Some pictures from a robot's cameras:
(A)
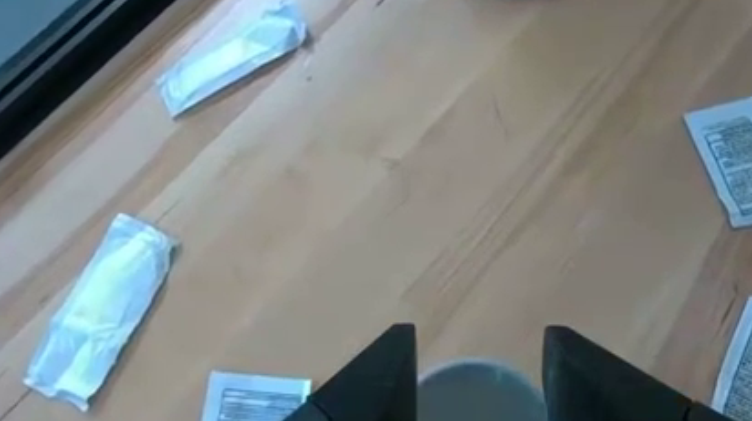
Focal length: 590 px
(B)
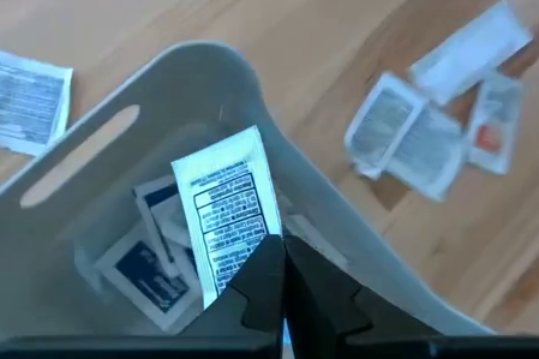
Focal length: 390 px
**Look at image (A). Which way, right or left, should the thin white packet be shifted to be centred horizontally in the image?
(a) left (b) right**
b

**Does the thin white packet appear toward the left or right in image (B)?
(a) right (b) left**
a

